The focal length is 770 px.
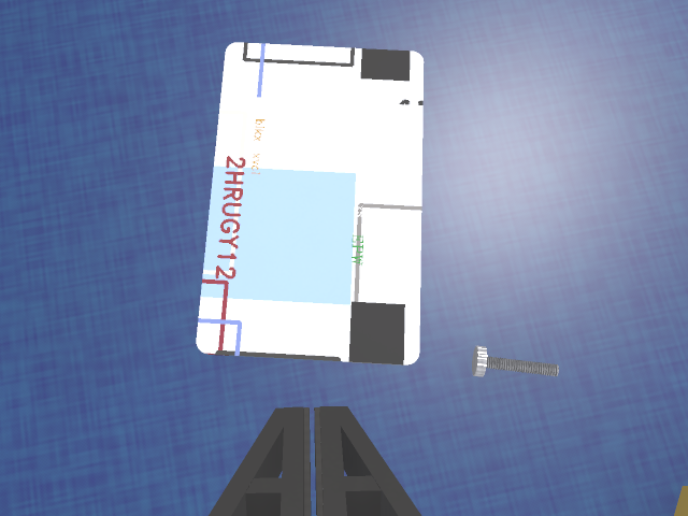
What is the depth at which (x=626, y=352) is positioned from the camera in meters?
0.189

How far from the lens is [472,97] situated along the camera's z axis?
20.8 cm

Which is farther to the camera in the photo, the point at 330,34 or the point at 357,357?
the point at 330,34

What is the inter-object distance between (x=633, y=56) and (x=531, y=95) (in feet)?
0.103

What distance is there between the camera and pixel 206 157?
200 millimetres

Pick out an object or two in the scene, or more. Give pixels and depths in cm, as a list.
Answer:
- card [315, 206]: 19.6 cm
- bolt [509, 364]: 18.2 cm

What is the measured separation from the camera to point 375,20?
0.703 ft

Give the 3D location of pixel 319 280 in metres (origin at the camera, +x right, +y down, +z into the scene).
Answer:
(-0.006, 0.005, 0.191)

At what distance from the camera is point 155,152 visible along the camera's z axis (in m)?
0.200

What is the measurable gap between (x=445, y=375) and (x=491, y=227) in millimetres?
40

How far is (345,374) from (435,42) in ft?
0.311

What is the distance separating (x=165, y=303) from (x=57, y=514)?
54mm

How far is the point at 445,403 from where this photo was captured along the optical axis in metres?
0.184

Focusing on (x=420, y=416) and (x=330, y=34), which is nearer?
(x=420, y=416)

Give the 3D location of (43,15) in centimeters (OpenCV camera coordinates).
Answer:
(-8.3, -6.7, 21.1)

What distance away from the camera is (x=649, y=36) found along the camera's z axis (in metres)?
0.216

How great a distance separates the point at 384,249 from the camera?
0.194m
